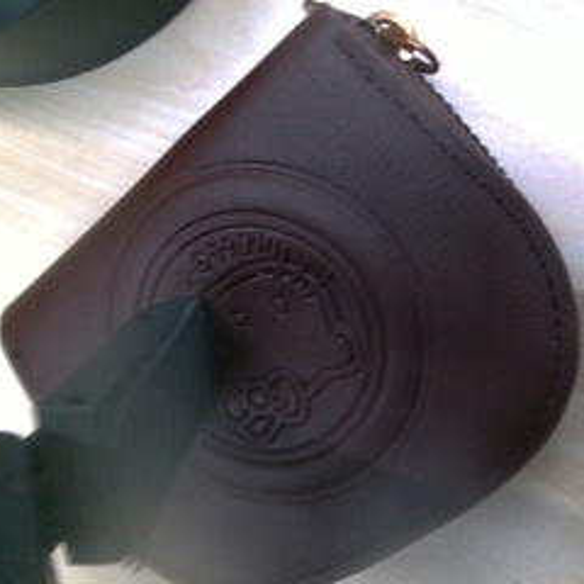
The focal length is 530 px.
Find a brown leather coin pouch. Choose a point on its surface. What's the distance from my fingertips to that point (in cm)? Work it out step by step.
Where the fingertips would meet: pixel (401, 322), depth ≈ 11.2 cm
Brown leather coin pouch: pixel (329, 212), depth ≈ 8.7 cm
Ahead = object depth - fingertip depth = 8.7 - 11.2 = -2.5 cm
Right of the fingertips ≈ -1.4 cm
Down from the fingertips ≈ -1.9 cm
Distance = √(ahead² + right² + down²) = √((-2.5)² + (-1.4)² + (-1.9)²) = 3.4 cm
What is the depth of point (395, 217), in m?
0.086
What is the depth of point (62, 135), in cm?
12.7
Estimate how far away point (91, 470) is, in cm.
6.1
